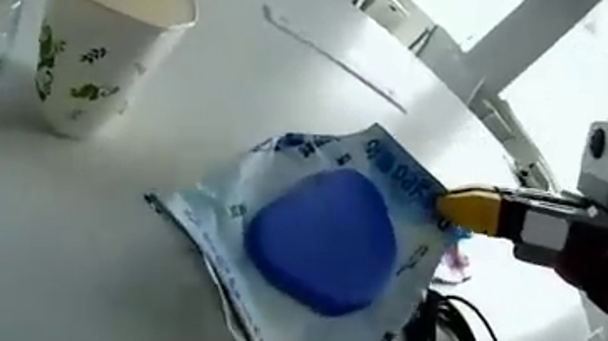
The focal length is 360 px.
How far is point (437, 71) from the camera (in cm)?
142.3
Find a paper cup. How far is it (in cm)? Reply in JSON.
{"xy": [118, 14], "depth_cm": 10.7}
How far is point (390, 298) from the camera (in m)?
0.196
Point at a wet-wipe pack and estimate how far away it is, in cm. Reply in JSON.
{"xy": [271, 321], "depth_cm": 16.0}
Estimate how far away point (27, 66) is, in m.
0.162
